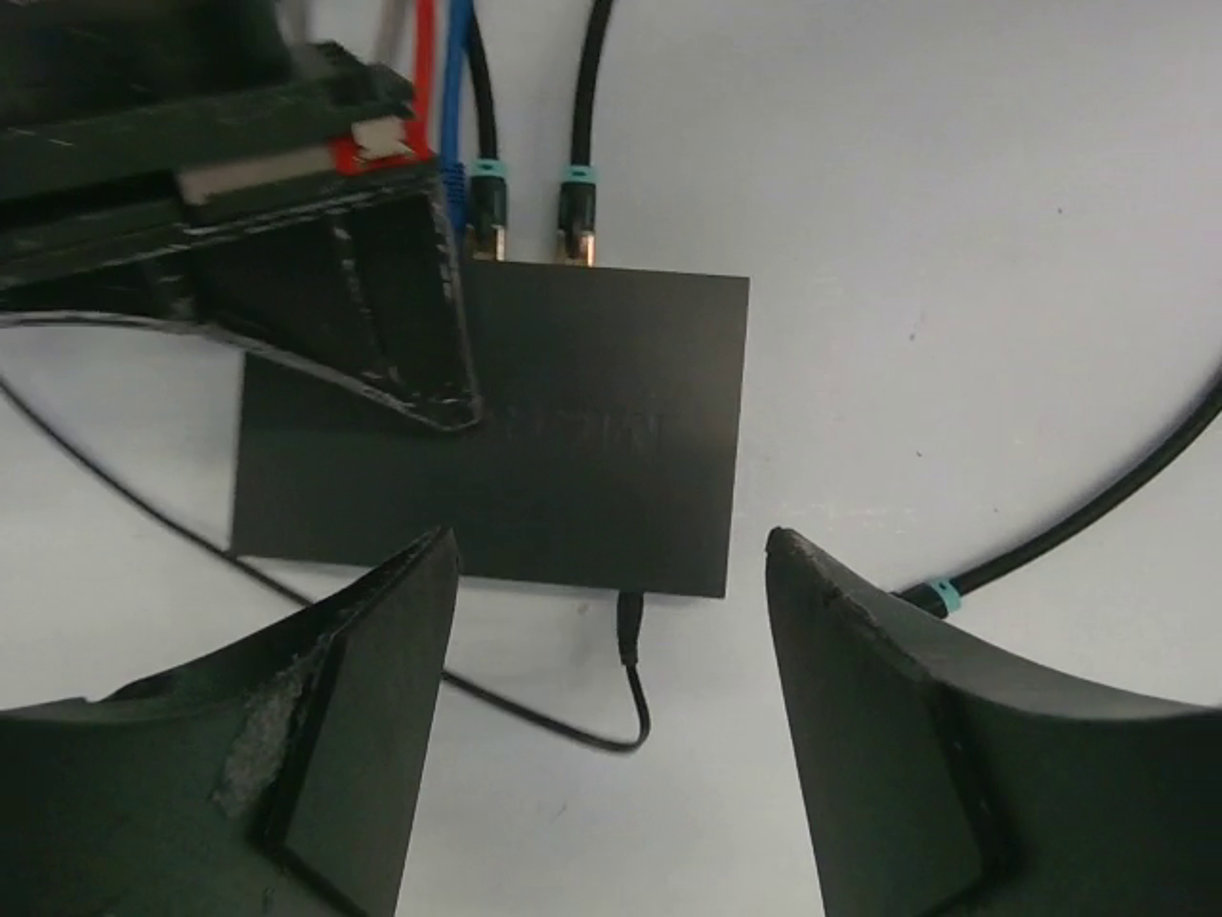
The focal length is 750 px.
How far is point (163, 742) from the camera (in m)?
0.055
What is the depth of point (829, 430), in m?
0.255
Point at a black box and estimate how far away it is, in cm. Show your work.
Position in the image: (573, 440)
Edge pixels: (239, 399), (735, 439)
Span in pixels = √((735 − 239)² + (439 − 399)²) = 498 px
Actual span ≈ 16.3 cm
Distance = focal length × actual span / span in pixels = 750 × 16.3 / 498 = 24.5 cm
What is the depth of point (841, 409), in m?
0.256
